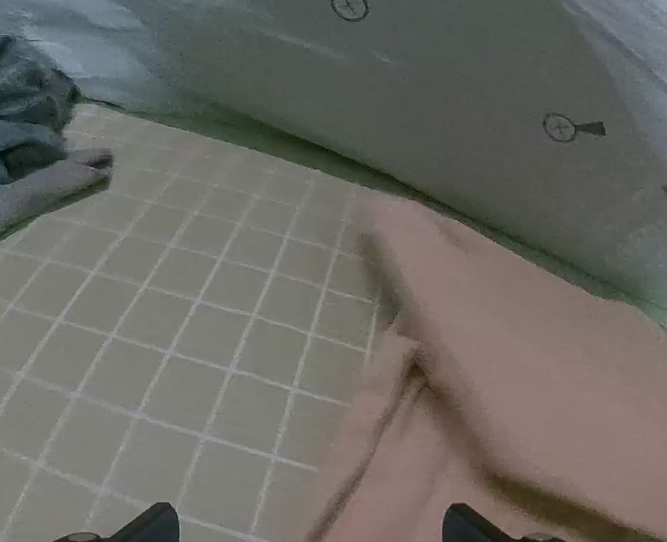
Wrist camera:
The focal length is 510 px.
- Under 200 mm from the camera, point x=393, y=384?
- no
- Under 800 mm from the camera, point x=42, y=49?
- yes
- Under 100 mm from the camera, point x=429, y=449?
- no
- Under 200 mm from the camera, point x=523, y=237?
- no
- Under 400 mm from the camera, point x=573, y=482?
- yes
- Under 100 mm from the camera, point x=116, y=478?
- no
